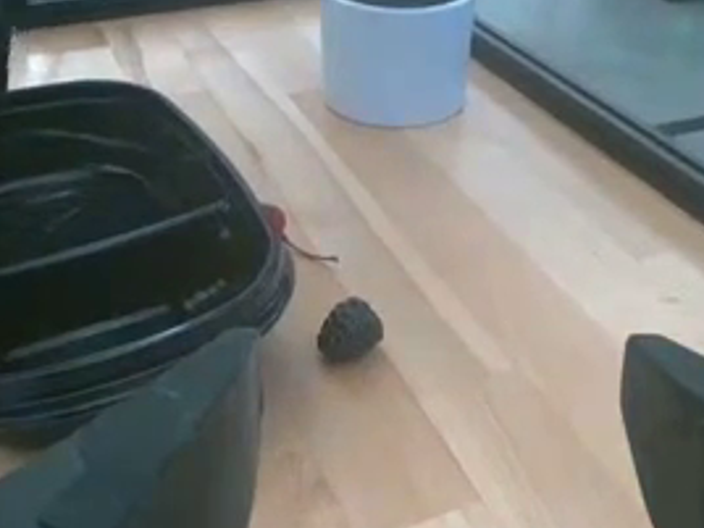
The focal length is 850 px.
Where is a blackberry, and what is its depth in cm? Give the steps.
Position in the image: (353, 329)
Edges: (324, 358), (372, 310)
Size in the image = √((372 - 324)² + (358 - 310)²) = 68 px
Actual size ≈ 2.8 cm
Distance = focal length × actual size / size in the image = 850 × 2.8 / 68 = 35.0 cm
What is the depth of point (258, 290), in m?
0.31
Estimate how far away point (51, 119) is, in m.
0.44
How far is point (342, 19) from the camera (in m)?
0.51
